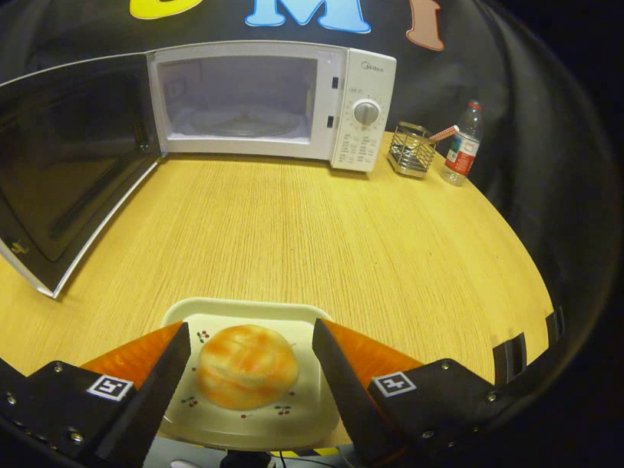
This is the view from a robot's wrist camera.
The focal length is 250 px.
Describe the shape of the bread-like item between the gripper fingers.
It is roughly round.
depth from camera for the white microwave at (360, 72)
In millimeters, please.
286 millimeters
How far is the white microwave at (360, 72) located from the surface at (176, 144), in millimeters?
345 millimeters
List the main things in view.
Microwave, bun, plate, wire basket, bottle, table
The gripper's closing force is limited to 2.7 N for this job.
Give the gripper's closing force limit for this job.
2.7 N
Report the depth difference of the wooden table at (291, 233) with respect to the round golden bun at (246, 367). In millimeters, please.
174 millimeters
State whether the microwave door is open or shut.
The microwave door is open.
